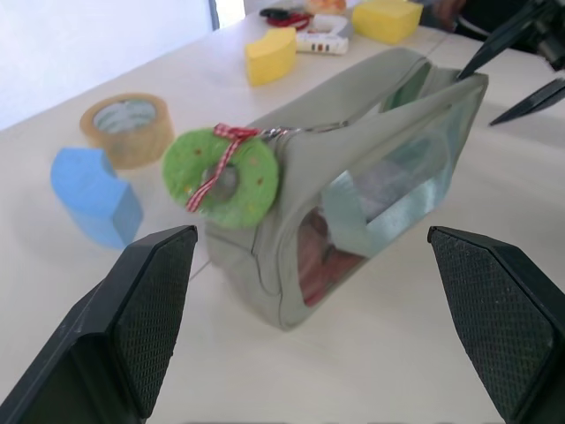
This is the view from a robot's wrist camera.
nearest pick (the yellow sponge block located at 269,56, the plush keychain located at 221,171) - The plush keychain
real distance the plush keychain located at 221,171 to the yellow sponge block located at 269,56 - 0.392 m
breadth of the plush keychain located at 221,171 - 0.070 m
